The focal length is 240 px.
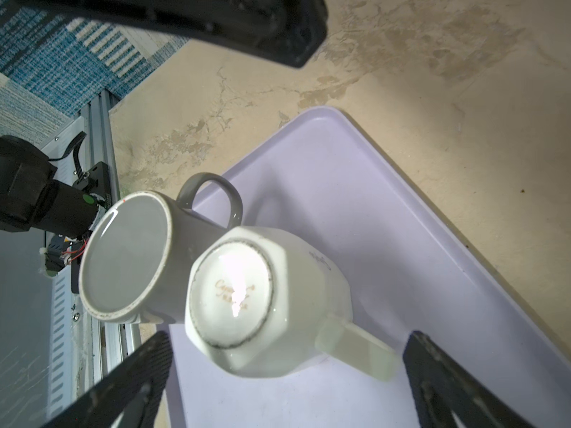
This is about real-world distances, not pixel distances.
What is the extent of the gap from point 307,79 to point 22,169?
0.345 metres

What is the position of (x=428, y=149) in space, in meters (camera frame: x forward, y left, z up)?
(0.220, -0.132, 0.056)

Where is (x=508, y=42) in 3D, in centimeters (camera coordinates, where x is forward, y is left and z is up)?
(22.7, -21.4, 15.4)

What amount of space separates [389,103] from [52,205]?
1.377 feet

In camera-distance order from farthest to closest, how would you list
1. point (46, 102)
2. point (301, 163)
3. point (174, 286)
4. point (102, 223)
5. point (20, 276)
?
point (46, 102)
point (20, 276)
point (301, 163)
point (102, 223)
point (174, 286)

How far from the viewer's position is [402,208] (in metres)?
0.208

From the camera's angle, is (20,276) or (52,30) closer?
(20,276)

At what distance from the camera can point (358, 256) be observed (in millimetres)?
208

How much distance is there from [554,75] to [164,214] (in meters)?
0.328

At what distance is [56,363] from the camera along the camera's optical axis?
0.298 meters

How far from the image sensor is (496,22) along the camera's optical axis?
23.9 centimetres

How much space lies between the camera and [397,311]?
183mm

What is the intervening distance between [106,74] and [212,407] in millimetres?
618

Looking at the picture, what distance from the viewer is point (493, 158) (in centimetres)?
19.7

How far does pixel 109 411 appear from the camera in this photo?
2.51 inches

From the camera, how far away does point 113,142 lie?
43.8 centimetres

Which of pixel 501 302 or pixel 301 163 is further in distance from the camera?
pixel 301 163

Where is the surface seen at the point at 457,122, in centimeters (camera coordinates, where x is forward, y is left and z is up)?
(21.9, -15.8, 7.9)

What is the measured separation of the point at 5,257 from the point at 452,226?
67.2 centimetres

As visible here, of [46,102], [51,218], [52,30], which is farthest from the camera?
[46,102]

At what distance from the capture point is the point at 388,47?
0.279 meters

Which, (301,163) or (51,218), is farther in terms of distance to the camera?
(51,218)

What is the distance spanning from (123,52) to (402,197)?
0.608 m
